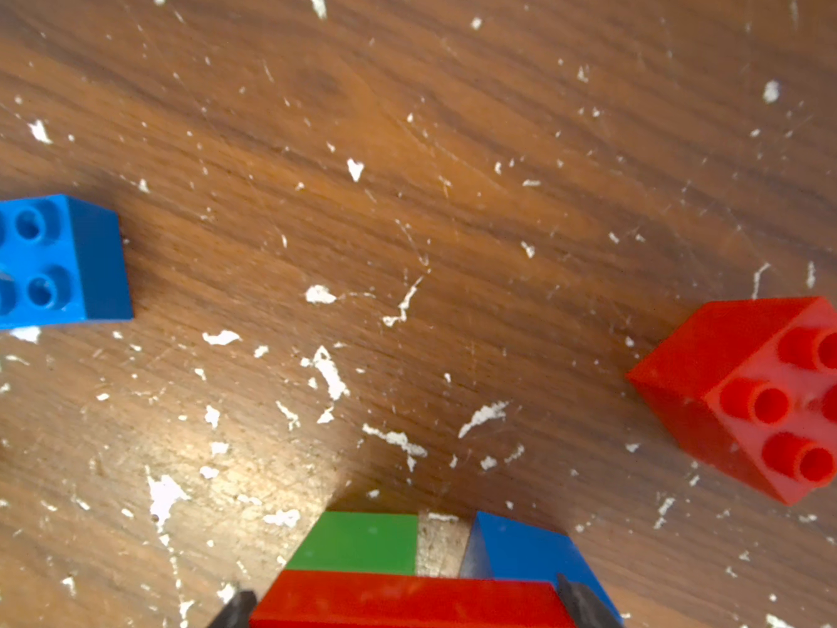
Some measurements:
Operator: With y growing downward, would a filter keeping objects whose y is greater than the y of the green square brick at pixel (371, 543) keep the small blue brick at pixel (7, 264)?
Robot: no
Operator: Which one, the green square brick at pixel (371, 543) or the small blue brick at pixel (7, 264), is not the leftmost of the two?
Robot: the green square brick
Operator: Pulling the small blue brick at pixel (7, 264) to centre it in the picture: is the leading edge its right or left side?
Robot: right
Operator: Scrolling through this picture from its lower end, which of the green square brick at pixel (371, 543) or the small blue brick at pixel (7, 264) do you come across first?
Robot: the green square brick
